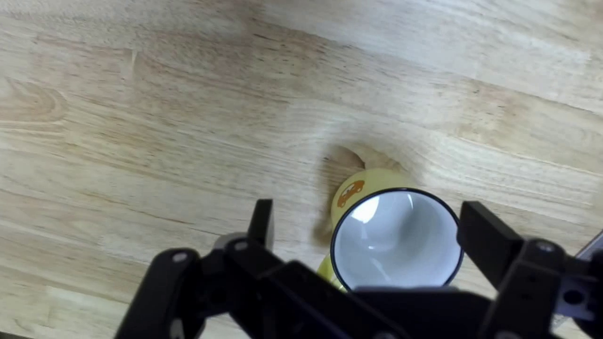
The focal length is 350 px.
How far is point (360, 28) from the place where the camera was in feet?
0.960

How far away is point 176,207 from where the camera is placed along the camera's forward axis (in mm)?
335

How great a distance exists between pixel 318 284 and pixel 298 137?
23.5 centimetres

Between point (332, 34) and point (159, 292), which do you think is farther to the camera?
point (332, 34)

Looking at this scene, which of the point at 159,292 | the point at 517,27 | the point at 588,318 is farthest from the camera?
the point at 517,27

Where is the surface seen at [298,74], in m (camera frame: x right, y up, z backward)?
(-0.004, 0.085, -0.303)

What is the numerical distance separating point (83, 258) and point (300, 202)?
0.750 ft

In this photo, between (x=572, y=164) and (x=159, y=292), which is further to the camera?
(x=572, y=164)

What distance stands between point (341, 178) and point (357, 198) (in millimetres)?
73

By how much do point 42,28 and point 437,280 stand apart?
387 millimetres

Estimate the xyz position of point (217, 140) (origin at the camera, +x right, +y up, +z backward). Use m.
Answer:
(-0.079, 0.029, -0.318)

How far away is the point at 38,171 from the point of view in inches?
12.92

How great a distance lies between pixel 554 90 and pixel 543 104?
0.014 metres

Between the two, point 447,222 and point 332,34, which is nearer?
point 447,222

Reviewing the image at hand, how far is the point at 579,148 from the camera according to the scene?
31.6cm

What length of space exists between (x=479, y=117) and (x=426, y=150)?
0.178 feet

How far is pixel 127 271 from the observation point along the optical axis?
1.160 ft

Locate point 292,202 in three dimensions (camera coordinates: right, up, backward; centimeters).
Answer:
(-1.1, -3.0, -33.2)

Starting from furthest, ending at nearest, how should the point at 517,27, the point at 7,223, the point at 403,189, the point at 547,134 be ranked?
the point at 7,223 → the point at 547,134 → the point at 517,27 → the point at 403,189

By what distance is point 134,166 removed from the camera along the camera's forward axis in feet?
1.067

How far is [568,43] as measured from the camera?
29.4cm

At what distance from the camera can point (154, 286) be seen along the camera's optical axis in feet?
0.309

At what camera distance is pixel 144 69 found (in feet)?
0.995
